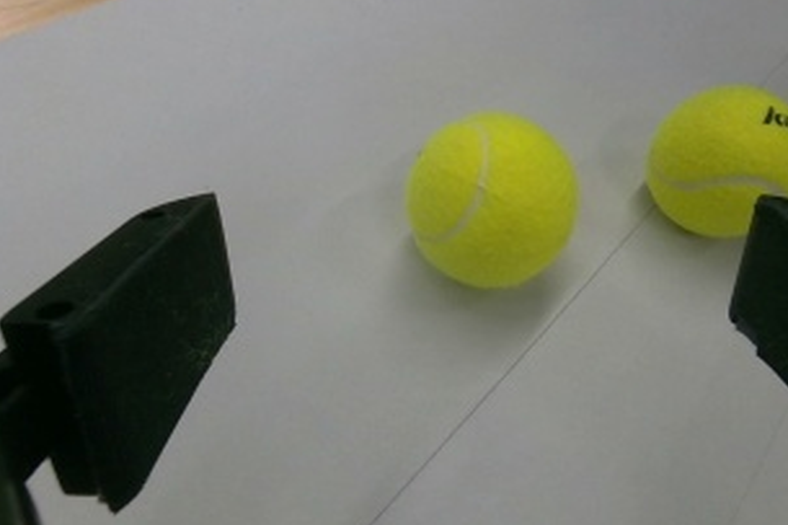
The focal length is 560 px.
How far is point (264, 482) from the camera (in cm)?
18.2
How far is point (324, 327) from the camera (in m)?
0.215
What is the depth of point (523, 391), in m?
0.211
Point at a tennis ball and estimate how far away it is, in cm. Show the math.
Location: (489, 190)
Edges: (453, 278), (530, 123)
Size in pixels = √((530 − 453)² + (278 − 123)²) = 173 px
Real size ≈ 6.3 cm
Distance from the camera = focal length × real size ÷ size in pixels = 560 × 6.3 ÷ 173 = 20.4 cm
